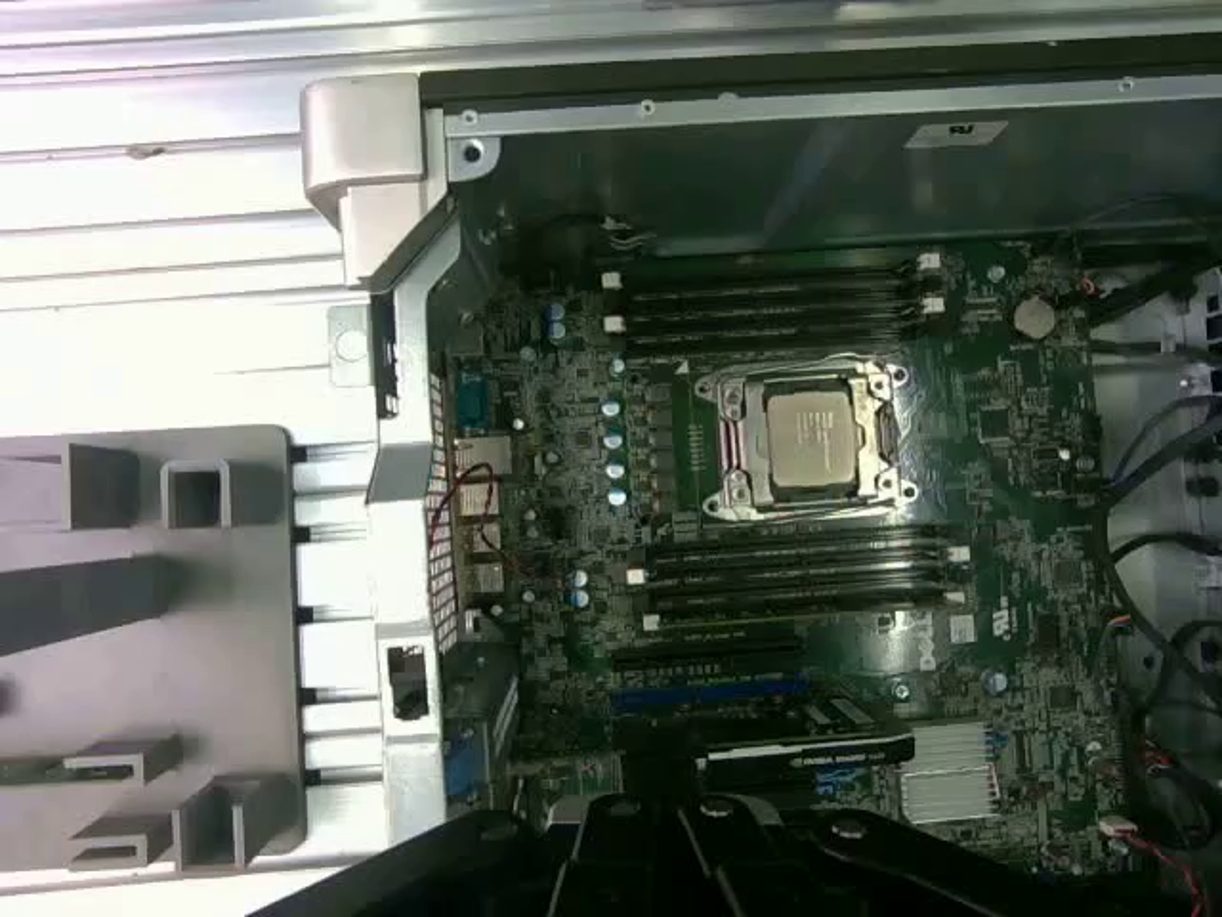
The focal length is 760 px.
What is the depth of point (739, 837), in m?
0.109
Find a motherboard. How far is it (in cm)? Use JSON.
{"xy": [774, 507], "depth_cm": 35.4}
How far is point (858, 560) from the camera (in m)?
0.356
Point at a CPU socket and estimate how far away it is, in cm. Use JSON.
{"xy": [808, 444], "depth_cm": 35.2}
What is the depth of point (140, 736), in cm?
36.0
